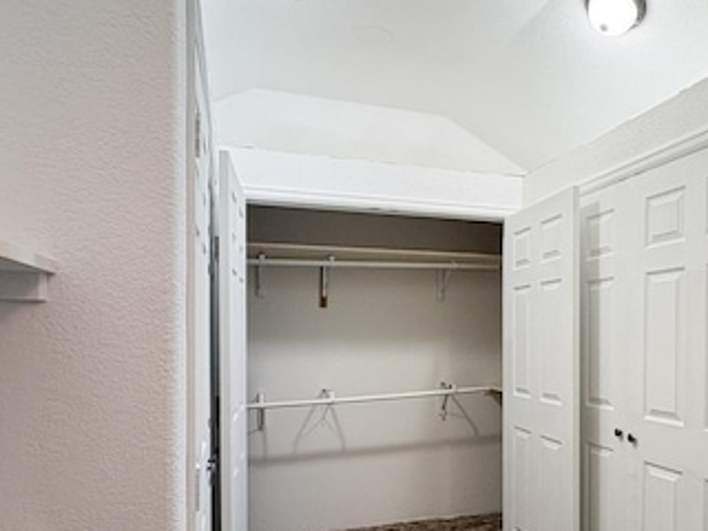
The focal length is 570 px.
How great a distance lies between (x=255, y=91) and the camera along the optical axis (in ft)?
10.6

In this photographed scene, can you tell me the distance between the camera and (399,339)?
3911 mm

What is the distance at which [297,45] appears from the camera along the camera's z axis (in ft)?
9.15

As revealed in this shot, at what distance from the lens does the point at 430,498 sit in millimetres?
3796

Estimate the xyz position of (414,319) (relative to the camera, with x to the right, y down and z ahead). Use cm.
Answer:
(46, 40, 395)

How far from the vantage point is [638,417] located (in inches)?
81.7

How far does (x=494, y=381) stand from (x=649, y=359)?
2.01m

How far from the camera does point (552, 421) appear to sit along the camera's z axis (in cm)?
252

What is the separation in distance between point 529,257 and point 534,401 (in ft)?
2.42

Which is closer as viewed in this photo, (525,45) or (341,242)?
(525,45)

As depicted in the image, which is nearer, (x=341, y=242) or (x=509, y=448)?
(x=509, y=448)

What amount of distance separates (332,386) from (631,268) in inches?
85.7

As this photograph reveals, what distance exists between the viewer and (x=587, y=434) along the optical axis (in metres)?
2.41

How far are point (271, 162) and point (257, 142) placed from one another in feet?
0.51

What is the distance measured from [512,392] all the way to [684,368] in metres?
1.21

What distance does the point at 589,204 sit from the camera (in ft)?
8.30

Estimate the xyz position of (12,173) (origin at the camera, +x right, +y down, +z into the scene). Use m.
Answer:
(-0.51, -0.13, 1.02)

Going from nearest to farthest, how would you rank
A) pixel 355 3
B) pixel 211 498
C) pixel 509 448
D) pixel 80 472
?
pixel 80 472
pixel 211 498
pixel 355 3
pixel 509 448

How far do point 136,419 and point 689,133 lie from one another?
1.95m

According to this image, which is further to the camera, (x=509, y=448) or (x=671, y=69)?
(x=509, y=448)

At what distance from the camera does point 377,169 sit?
10.6 feet

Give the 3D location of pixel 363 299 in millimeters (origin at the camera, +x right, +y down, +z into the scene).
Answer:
(107, 261, 3893)

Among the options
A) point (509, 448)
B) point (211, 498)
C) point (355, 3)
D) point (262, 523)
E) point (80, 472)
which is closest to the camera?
point (80, 472)
